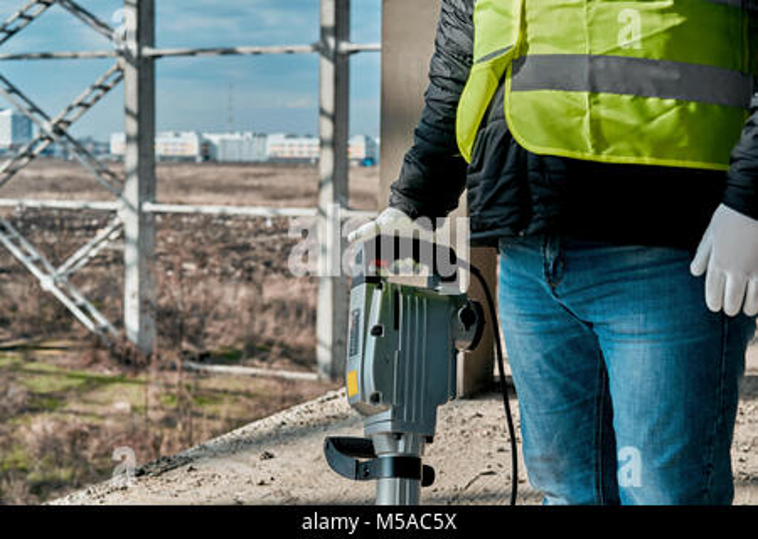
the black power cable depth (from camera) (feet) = 7.8
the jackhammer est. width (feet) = 0.8
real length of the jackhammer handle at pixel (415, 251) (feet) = 0.6
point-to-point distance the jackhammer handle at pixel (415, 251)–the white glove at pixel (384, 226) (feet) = 0.6
